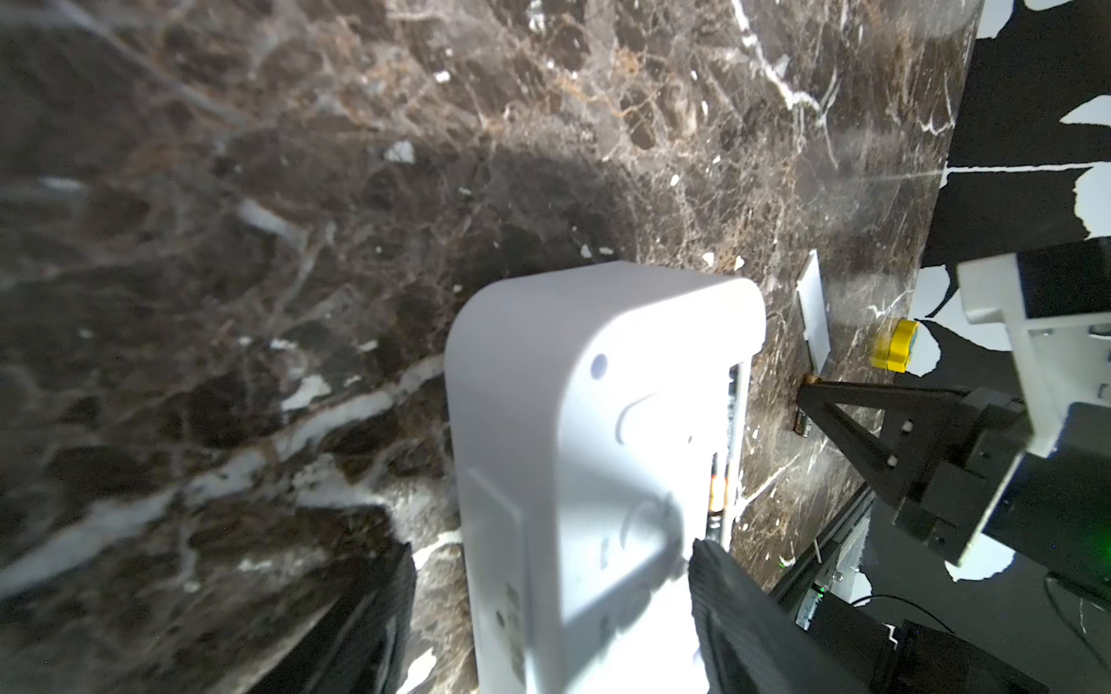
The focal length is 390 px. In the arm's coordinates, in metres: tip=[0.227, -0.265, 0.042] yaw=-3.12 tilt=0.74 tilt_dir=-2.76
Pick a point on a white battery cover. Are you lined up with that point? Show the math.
White battery cover: at (814, 313)
Spot straight below the gripper: (545, 557)
Error right in the image ≈ 0.251 m
Error up in the image ≈ 0.026 m
Image right, in the arm's axes = (cos(yaw), sin(yaw)) = (cos(-3.12), sin(-3.12)) = (-1.000, -0.022)
Image up, in the arm's axes = (-sin(yaw), cos(yaw)) = (0.022, -1.000)
Move = error right × image right + error up × image up = 0.251 × (-1.000, -0.022) + 0.026 × (0.022, -1.000) = (-0.250, -0.032) m
Goal = tip + move = (0.227, -0.265) + (-0.250, -0.032) = (-0.023, -0.297) m
Length of the move = √((-0.250)² + (-0.032)²) = 0.252 m
Lined up (within 0.02 m)? 0.252 ≥ 0.02, so no
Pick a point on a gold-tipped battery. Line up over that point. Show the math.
Gold-tipped battery: at (802, 414)
Spot straight below the gripper: (545, 557)
Error right in the image ≈ 0.266 m
Error up in the image ≈ -0.048 m, ignoring height (the point only appears above the landing spot because of the viewpoint)
Image right, in the arm's axes = (cos(yaw), sin(yaw)) = (cos(-3.12), sin(-3.12)) = (-1.000, -0.022)
Image up, in the arm's axes = (-sin(yaw), cos(yaw)) = (0.022, -1.000)
Move = error right × image right + error up × image up = 0.266 × (-1.000, -0.022) + (-0.048) × (0.022, -1.000) = (-0.267, 0.042) m
Goal = tip + move = (0.227, -0.265) + (-0.267, 0.042) = (-0.040, -0.223) m
Length of the move = √((-0.267)² + 0.042²) = 0.270 m
Lined up before moving (within 0.02 m)? 0.270 ≥ 0.02, so no
